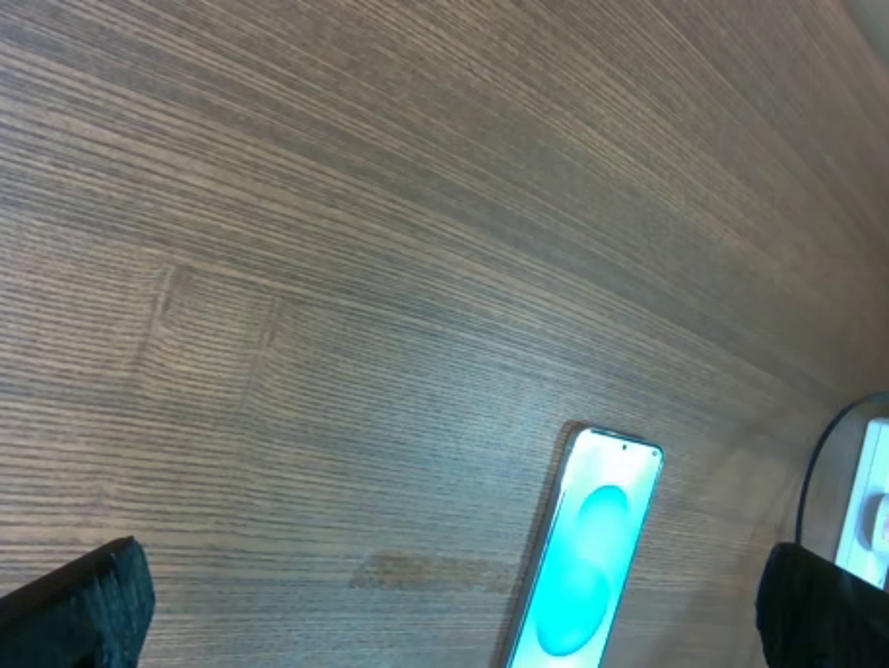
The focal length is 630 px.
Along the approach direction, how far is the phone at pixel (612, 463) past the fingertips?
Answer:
20 cm.
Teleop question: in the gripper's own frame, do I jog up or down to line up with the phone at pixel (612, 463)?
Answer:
Down.
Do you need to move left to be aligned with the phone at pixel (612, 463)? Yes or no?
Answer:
No.
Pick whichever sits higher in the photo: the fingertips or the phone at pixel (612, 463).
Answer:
The phone at pixel (612, 463).
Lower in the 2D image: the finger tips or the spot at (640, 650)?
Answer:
The spot at (640, 650).
